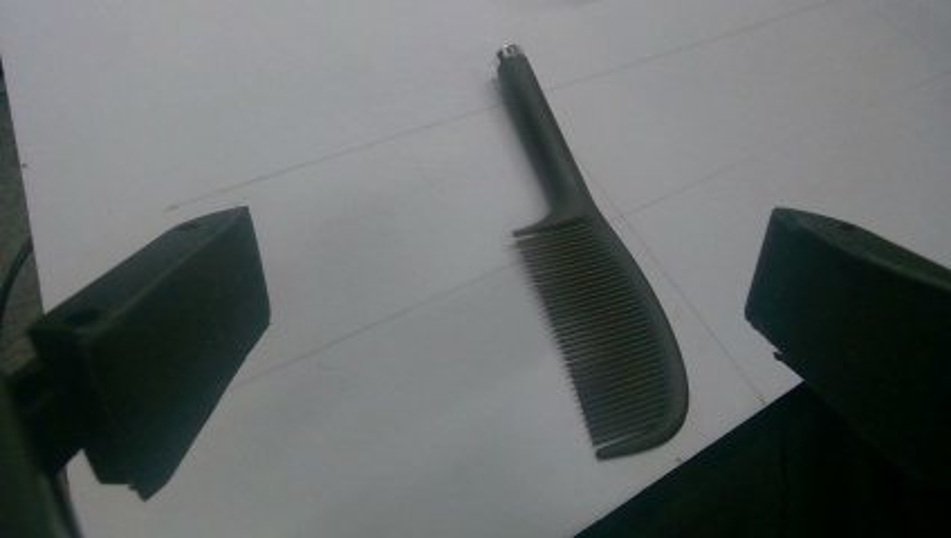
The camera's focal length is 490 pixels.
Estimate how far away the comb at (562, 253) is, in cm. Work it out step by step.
Actual size ~ 4.8 cm
Opposite edges: (526, 268), (616, 233)
Apparent size = sqrt((616 - 526)**2 + (268 - 233)**2) = 97 px
Distance = focal length * actual size / apparent size = 490 * 4.8 / 97 = 24.2 cm
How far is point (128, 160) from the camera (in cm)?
23.2
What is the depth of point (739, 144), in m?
0.284
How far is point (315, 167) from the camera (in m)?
0.243
